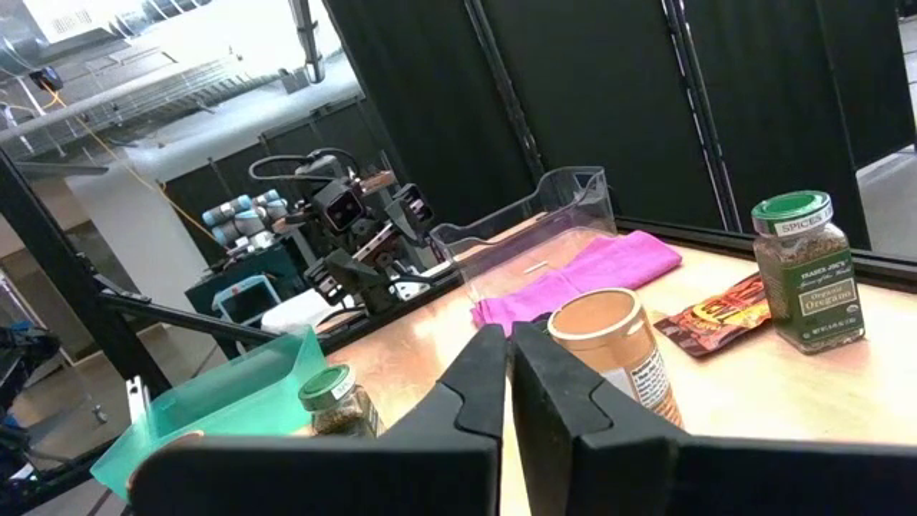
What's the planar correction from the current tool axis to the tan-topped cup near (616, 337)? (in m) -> right 0.071, down 0.066
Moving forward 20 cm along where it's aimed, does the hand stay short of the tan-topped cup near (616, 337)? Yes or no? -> No.
